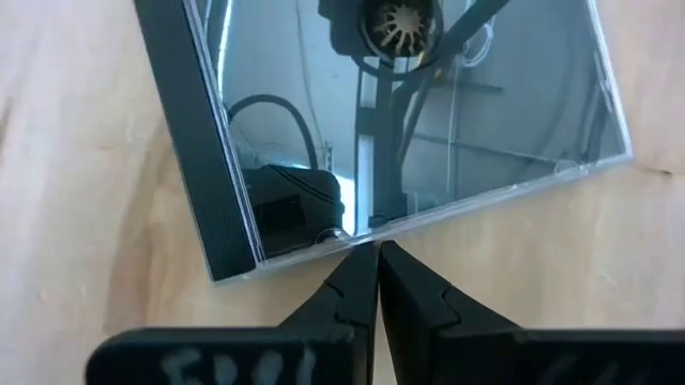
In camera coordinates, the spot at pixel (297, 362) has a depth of 1.4 in.
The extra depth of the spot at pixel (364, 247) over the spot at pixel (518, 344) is 2.5 in.
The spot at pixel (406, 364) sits 2.9 in from the camera.
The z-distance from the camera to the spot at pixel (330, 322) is 2.3 in.
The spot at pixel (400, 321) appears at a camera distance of 3.0 in.
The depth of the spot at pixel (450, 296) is 2.7 in.
